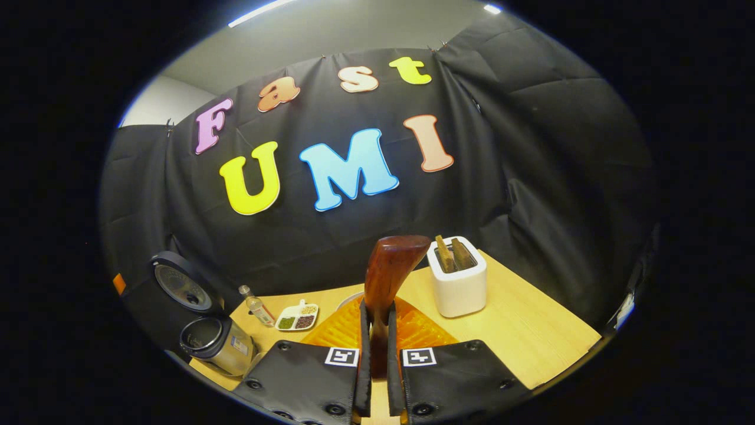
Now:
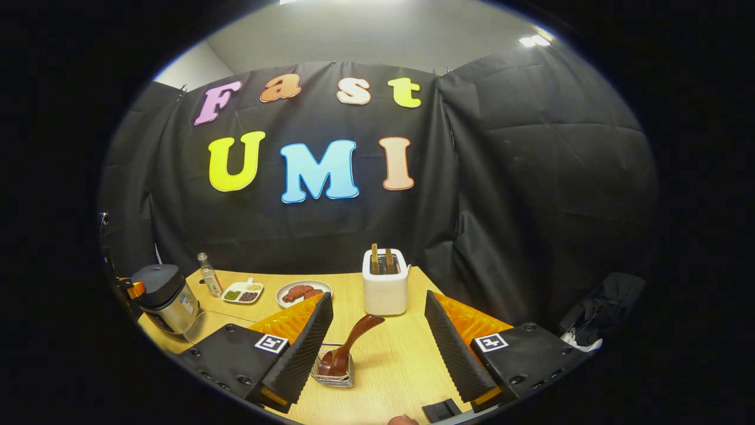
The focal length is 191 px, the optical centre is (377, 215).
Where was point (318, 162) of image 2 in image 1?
[345, 158]
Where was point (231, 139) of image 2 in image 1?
[241, 158]
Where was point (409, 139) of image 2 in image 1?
[434, 115]
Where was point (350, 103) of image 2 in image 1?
[359, 90]
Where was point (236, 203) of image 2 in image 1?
[267, 224]
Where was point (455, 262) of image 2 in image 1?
[515, 237]
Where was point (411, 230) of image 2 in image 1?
[461, 211]
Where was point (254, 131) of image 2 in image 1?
[264, 144]
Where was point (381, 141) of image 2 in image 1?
[406, 123]
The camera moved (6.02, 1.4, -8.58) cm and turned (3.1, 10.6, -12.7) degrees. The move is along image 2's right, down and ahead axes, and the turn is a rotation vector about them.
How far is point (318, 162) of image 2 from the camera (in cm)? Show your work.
Match in image 1: (345, 158)
Lens distortion: too large to triangulate
Depth ≈ 84.9 cm
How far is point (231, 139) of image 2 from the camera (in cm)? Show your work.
Match in image 1: (241, 158)
Lens distortion: too large to triangulate
Depth ≈ 67.4 cm
